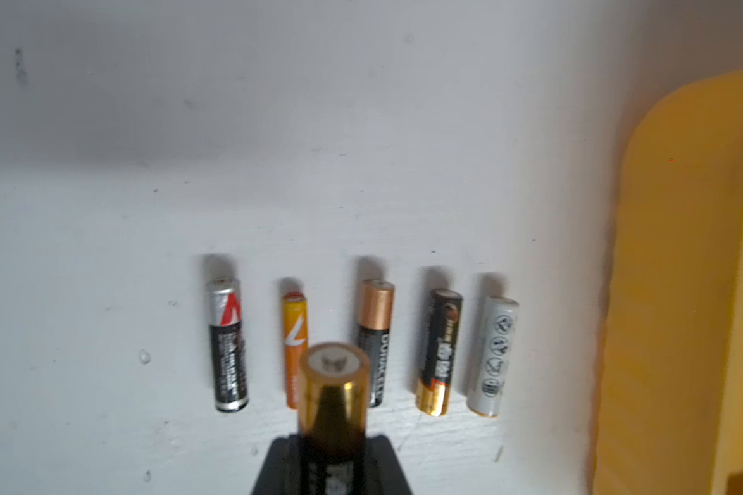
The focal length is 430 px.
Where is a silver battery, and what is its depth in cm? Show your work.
Pixel: (497, 332)
Endpoints: (481, 415), (503, 297)
Span in pixels = √((503 − 481)² + (415 − 297)²) = 120 px
Physical span ≈ 4.9 cm
Distance from the camera = focal length × physical span ÷ span in pixels = 430 × 4.9 ÷ 120 = 17.6 cm
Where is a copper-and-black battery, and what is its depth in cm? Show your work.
Pixel: (332, 405)
Endpoints: (301, 468), (362, 470)
Span in pixels = √((362 − 301)² + (470 − 468)²) = 61 px
Physical span ≈ 1.2 cm
Distance from the camera = focal length × physical span ÷ span in pixels = 430 × 1.2 ÷ 61 = 8.5 cm
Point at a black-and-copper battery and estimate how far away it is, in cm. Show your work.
Pixel: (433, 389)
Endpoints: (429, 414), (448, 290)
Span in pixels = √((448 − 429)² + (414 − 290)²) = 125 px
Physical span ≈ 5.1 cm
Distance from the camera = focal length × physical span ÷ span in pixels = 430 × 5.1 ÷ 125 = 17.5 cm
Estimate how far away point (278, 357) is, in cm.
17.9
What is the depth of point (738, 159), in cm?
13.7
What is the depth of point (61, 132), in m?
0.155
